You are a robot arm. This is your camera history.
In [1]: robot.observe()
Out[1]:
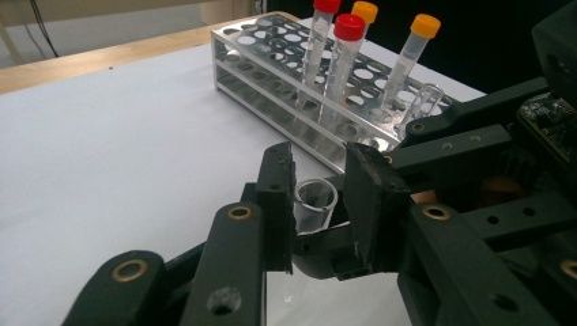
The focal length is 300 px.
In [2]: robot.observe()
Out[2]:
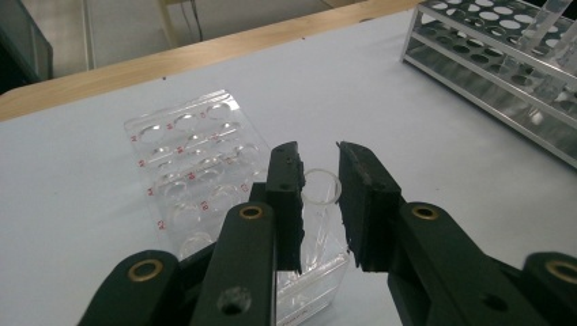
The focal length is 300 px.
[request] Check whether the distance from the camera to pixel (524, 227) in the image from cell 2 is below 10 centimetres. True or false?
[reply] false
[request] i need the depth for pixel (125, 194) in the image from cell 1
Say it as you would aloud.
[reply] twenty-four centimetres
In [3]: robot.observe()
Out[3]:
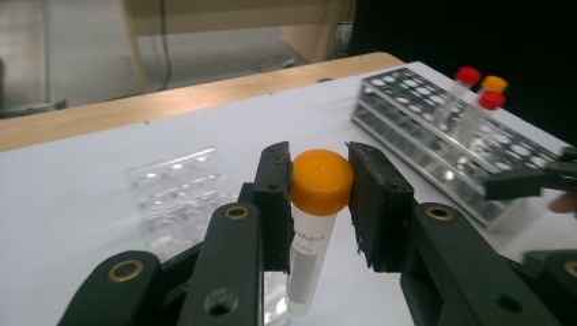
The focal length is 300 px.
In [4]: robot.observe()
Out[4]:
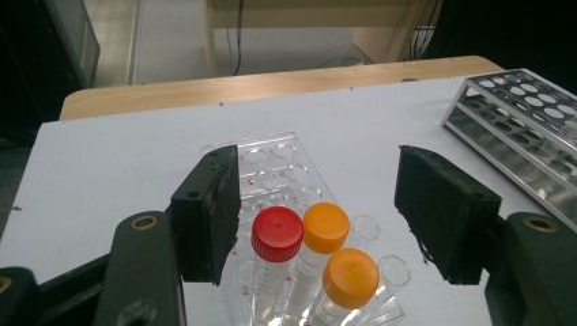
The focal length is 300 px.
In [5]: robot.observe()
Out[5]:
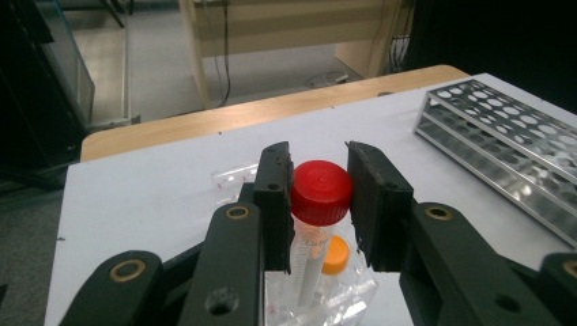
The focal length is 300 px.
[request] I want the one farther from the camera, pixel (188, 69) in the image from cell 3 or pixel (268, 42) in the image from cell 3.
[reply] pixel (268, 42) in the image from cell 3
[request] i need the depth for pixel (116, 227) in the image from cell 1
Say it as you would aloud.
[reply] twenty-two centimetres
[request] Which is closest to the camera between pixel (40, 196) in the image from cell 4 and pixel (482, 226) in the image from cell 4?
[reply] pixel (482, 226) in the image from cell 4
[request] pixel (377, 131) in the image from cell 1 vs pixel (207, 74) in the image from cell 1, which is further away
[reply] pixel (207, 74) in the image from cell 1
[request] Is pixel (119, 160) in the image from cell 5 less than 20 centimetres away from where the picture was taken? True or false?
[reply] false
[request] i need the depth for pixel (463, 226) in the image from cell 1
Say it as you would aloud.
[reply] six centimetres
